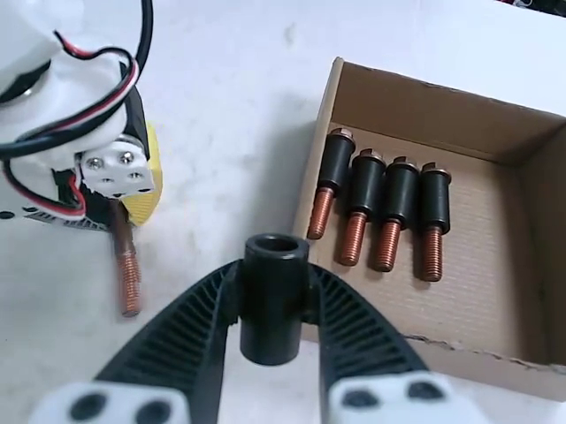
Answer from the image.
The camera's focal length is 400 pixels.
Q: The black cylindrical sleeve @ (275, 309) — how long is it? A rough figure will do. Tell me briefly.
A: 0.04m or so.
Q: I'm curious how wide the black cylindrical sleeve @ (275, 309) is. A rough figure will do. Tell me briefly.
A: Around 0.02m across.
Q: What's the depth to the black cylindrical sleeve @ (275, 309)? A rough figure will do. Answer in a sentence.
A: Its depth is about 0.12m.
